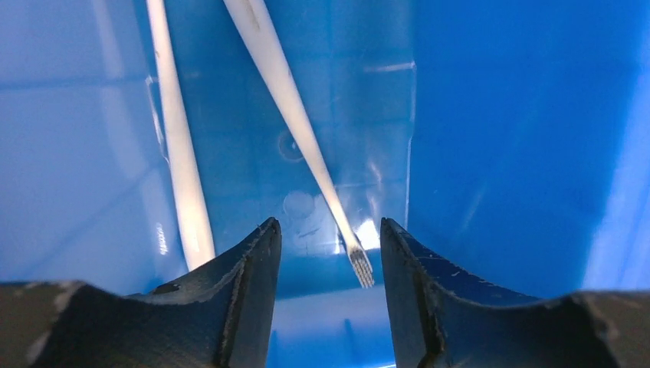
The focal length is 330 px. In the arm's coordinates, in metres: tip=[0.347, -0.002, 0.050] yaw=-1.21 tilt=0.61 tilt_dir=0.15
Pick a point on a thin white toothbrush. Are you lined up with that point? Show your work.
Thin white toothbrush: at (274, 76)
Where the gripper would land if lowered vertically: (320, 200)
Offset right in the picture ~ -0.023 m
Offset up in the picture ~ 0.066 m
Picture right, in the arm's axes = (cos(yaw), sin(yaw)) = (cos(-1.21), sin(-1.21)) = (0.353, -0.936)
Picture up, in the arm's axes = (-sin(yaw), cos(yaw)) = (0.936, 0.353)
Move = offset right * picture right + offset up * picture up = -0.023 * (0.353, -0.936) + 0.066 * (0.936, 0.353) = (0.054, 0.045) m
Goal = tip + move = (0.347, -0.002) + (0.054, 0.045) = (0.401, 0.043) m
Distance to move = sqrt(0.054**2 + 0.045**2) = 0.070 m
Lined up (within 0.02 m)? 0.070 >= 0.02, so no
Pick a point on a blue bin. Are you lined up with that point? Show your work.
Blue bin: at (477, 99)
Where the gripper would land if lowered vertically: (320, 200)
Offset right in the picture ~ 0.057 m
Offset up in the picture ~ 0.057 m
Picture right, in the arm's axes = (cos(yaw), sin(yaw)) = (cos(-1.21), sin(-1.21)) = (0.353, -0.936)
Picture up, in the arm's axes = (-sin(yaw), cos(yaw)) = (0.936, 0.353)
Move = offset right * picture right + offset up * picture up = 0.057 * (0.353, -0.936) + 0.057 * (0.936, 0.353) = (0.073, -0.033) m
Goal = tip + move = (0.347, -0.002) + (0.073, -0.033) = (0.420, -0.035) m
Distance to move = sqrt(0.073**2 + (-0.033)**2) = 0.080 m
Lined up (within 0.02 m)? 0.080 >= 0.02, so no
